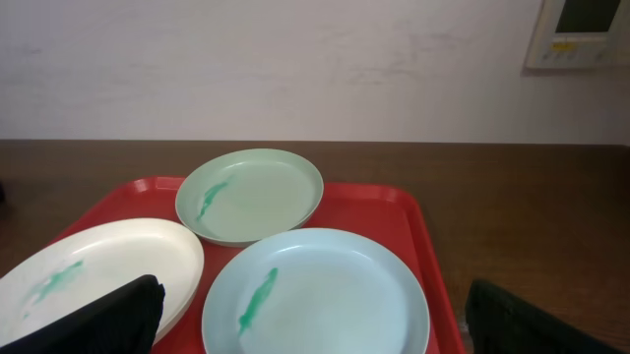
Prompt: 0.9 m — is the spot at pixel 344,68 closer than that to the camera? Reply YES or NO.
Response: YES

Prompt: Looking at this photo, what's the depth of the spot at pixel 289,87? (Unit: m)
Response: Close to 0.574 m.

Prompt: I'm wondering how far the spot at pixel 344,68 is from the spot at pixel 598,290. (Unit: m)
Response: Around 0.444 m.

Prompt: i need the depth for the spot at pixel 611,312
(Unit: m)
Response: About 0.283 m.

